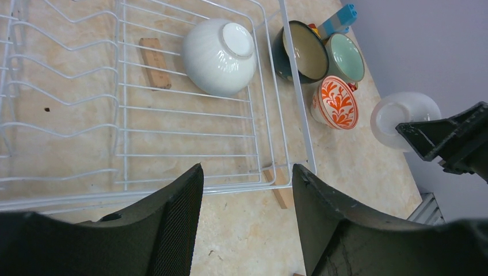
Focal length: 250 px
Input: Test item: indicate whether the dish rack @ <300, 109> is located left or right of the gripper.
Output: right
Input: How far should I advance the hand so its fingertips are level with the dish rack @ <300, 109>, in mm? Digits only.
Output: 171
